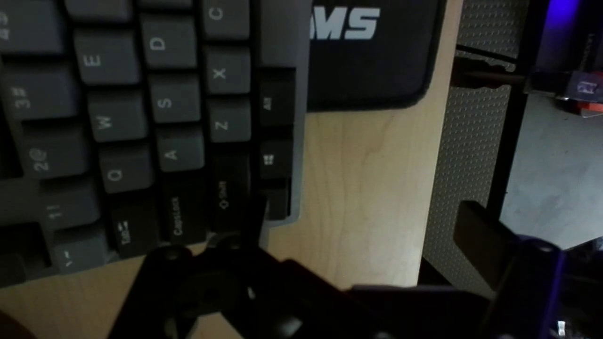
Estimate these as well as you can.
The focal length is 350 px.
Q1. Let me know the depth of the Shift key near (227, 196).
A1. Looks like 14.4cm.

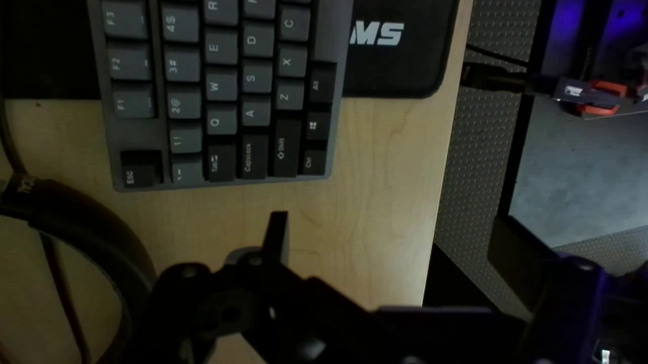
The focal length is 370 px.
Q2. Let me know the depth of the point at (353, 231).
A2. Looks like 30.0cm.

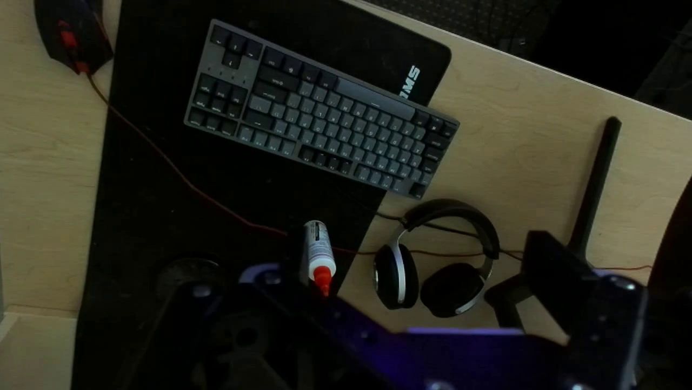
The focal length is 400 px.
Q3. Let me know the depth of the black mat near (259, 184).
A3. Looks like 58.5cm.

